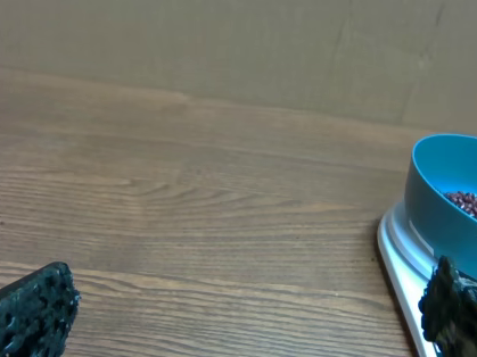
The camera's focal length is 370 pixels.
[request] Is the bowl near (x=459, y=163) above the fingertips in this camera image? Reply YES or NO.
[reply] YES
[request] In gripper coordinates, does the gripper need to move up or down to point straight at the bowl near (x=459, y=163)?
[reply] down
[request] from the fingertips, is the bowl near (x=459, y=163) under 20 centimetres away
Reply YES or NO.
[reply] NO
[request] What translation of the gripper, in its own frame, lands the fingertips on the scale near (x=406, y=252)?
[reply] 12.9 centimetres to the right, 14.4 centimetres down, 17.6 centimetres forward
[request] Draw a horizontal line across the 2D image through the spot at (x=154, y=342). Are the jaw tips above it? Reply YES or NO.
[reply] YES
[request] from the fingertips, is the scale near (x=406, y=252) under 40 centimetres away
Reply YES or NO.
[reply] YES
